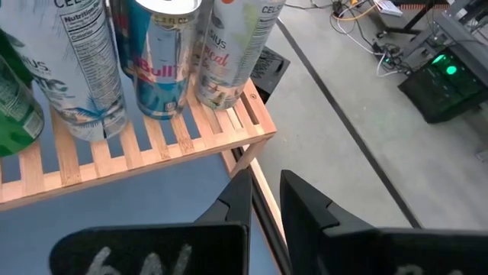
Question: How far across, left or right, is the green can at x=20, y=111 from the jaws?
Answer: left: 7.3 inches

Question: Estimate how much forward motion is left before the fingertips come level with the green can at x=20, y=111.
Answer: approx. 3.4 inches

